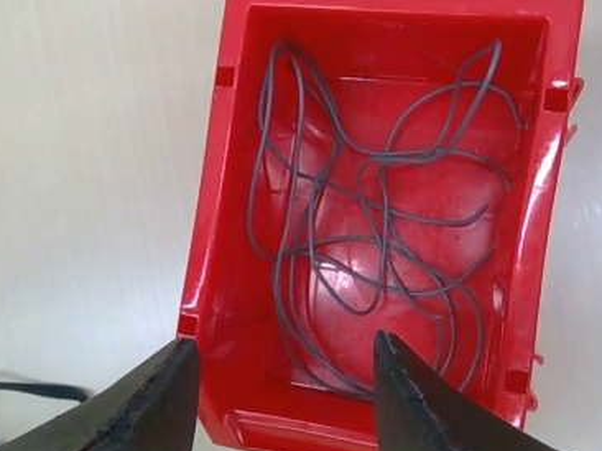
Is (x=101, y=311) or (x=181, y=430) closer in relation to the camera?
(x=181, y=430)

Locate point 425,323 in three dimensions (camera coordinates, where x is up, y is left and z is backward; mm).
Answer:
(-43, -54, -282)

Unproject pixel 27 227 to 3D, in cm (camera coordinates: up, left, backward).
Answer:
(-0.1, 14.3, -34.0)

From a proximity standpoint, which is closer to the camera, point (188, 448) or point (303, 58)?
point (188, 448)

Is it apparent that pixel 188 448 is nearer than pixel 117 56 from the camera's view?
Yes

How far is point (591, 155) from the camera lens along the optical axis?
273 mm

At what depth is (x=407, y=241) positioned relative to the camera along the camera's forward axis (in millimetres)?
287

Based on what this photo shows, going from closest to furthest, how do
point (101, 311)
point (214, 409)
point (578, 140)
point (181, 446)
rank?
1. point (181, 446)
2. point (214, 409)
3. point (578, 140)
4. point (101, 311)

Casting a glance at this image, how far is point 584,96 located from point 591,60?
0.015 m

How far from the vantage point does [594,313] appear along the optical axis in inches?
10.55

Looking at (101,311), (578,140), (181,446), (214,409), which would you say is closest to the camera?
(181,446)

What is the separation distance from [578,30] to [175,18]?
0.196m

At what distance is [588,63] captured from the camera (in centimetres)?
27.7

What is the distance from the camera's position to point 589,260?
0.886ft

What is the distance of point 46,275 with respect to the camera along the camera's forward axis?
0.335 metres

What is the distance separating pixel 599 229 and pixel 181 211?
0.189 m

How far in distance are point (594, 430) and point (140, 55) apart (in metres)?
0.273

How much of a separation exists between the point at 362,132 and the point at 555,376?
0.134 meters

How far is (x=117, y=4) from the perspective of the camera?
335mm

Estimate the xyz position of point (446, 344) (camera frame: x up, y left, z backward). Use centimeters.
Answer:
(-5.2, -6.3, -27.8)

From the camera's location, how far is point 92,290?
1.075ft

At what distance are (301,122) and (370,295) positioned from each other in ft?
0.267

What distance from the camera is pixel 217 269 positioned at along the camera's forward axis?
0.768ft
